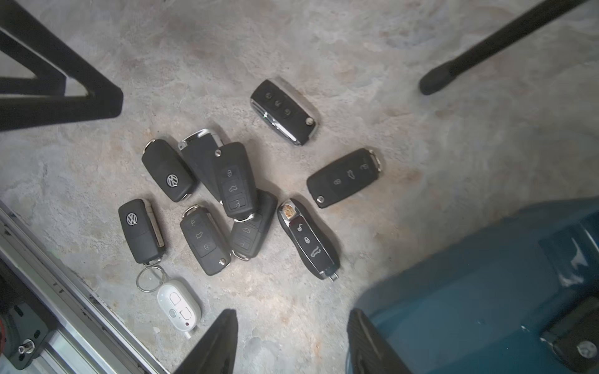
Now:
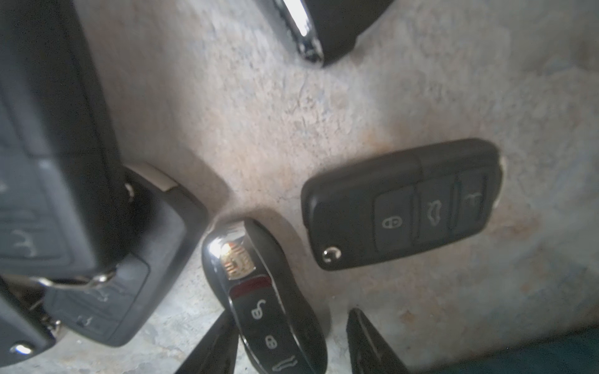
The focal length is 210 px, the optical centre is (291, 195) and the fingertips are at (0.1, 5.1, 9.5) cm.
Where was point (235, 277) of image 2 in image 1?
[289, 216]
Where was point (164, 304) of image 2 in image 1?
[264, 247]
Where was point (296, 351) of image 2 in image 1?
[318, 244]
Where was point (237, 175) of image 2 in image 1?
[285, 186]
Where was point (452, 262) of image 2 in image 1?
[387, 201]
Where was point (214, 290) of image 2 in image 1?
[284, 229]
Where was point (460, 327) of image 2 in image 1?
[414, 238]
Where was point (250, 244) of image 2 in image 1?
[293, 204]
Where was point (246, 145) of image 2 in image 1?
[286, 175]
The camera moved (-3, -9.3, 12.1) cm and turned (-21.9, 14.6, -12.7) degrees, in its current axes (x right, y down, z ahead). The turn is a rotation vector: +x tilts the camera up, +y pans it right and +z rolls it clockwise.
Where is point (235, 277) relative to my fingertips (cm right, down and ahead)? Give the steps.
In image 1: (289, 216)
Lens distortion: small
Corrected for the turn = (289, 216) rotated by (21.9, -14.6, 12.7) degrees = (237, 126)
Shift in y = 126 - 277 = -151 px
Pixels from centre = 126 - 195 = -69 px
Depth = (focal length * move down - pixels from centre * move ahead) / shift = (210 * (-9.3) - (-69) * 12.1) / (-151) = (-1953 - (-834.9)) / (-151) = -1118.1 / (-151) = 7.4 cm
Right of the camera ≈ -2.0 cm
Down from the camera ≈ 2.7 cm
Offset = (right, down, depth) - fingertips = (-2.0, 2.7, 7.4) - (0.1, 5.1, 9.5) = (-2.1, -2.4, -2.1) cm
Is that point where the fingertips would close? no
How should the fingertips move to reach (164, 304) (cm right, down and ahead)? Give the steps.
In image 1: (264, 247)
Lens distortion: small
Corrected for the turn = (264, 247) rotated by (21.9, -14.6, 12.7) degrees = (205, 153)
Shift in y = 153 - 304 = -151 px
Pixels from centre = 153 - 195 = -42 px
Depth = (focal length * move down - pixels from centre * move ahead) / shift = (210 * (-9.3) - (-42) * 12.1) / (-151) = (-1953 - (-508.2)) / (-151) = -1444.8 / (-151) = 9.6 cm
Right of the camera ≈ -5.8 cm
Down from the camera ≈ 4.6 cm
Offset = (right, down, depth) - fingertips = (-5.8, 4.6, 9.6) - (0.1, 5.1, 9.5) = (-5.9, -0.5, 0.1) cm
Is that point where the fingertips would close? no
